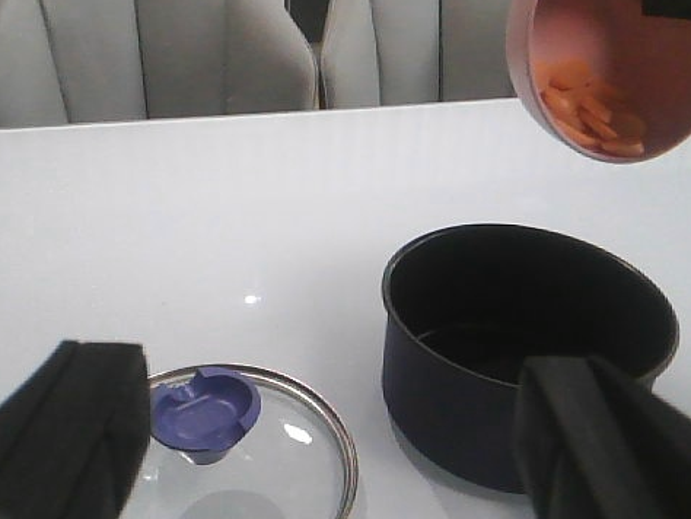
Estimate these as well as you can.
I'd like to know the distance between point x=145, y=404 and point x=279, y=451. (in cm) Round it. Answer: About 35cm
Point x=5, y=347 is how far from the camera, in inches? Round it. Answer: About 20in
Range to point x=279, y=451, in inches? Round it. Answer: About 17in
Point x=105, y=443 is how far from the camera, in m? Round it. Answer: About 0.09m
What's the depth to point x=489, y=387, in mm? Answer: About 371mm
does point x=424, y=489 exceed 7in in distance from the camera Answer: Yes
